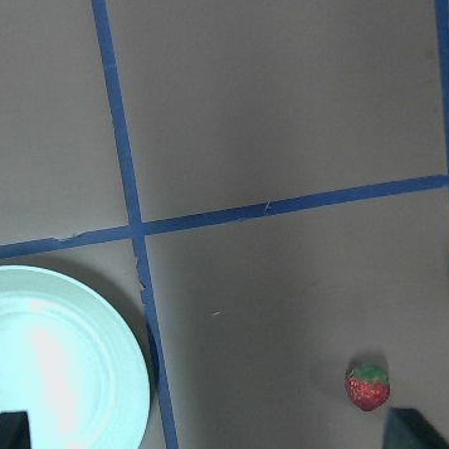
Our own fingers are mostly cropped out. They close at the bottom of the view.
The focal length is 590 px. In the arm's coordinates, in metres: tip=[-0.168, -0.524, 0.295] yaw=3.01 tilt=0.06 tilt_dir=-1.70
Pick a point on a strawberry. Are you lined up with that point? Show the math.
Strawberry: pixel (367, 381)
Going straight down, the gripper lands at: (187, 280)
Error right in the image ≈ 0.133 m
Error up in the image ≈ -0.075 m
Image right, in the arm's axes = (cos(yaw), sin(yaw)) = (cos(3.01), sin(3.01)) = (-0.991, 0.131)
Image up, in the arm's axes = (-sin(yaw), cos(yaw)) = (-0.131, -0.991)
Move = error right · image right + error up · image up = 0.133 · (-0.991, 0.131) + (-0.075) · (-0.131, -0.991) = (-0.122, 0.092) m
Target = tip + move = (-0.168, -0.524) + (-0.122, 0.092) = (-0.290, -0.432) m
Distance to move = √((-0.122)² + 0.092²) = 0.153 m
Lined up (within 0.02 m)? 0.153 ≥ 0.02, so no
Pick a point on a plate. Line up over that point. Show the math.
Plate: pixel (9, 337)
Going straight down, the gripper lands at: (187, 280)
Error right in the image ≈ -0.139 m
Error up in the image ≈ -0.043 m
Image right, in the arm's axes = (cos(yaw), sin(yaw)) = (cos(3.01), sin(3.01)) = (-0.991, 0.131)
Image up, in the arm's axes = (-sin(yaw), cos(yaw)) = (-0.131, -0.991)
Move = error right · image right + error up · image up = -0.139 · (-0.991, 0.131) + (-0.043) · (-0.131, -0.991) = (0.143, 0.024) m
Target = tip + move = (-0.168, -0.524) + (0.143, 0.024) = (-0.025, -0.500) m
Distance to move = √(0.143² + 0.024²) = 0.145 m
Lined up to begin with (within 0.02 m)? 0.145 ≥ 0.02, so no
